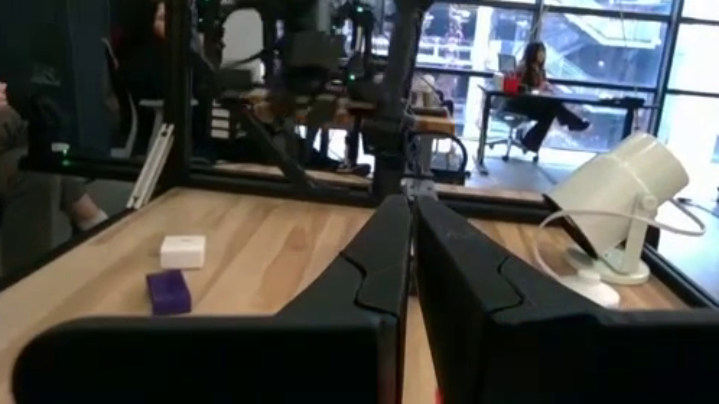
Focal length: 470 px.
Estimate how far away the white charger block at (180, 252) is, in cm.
49.1
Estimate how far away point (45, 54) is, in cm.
277.0
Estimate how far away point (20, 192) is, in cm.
137.6
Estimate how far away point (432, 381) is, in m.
0.381
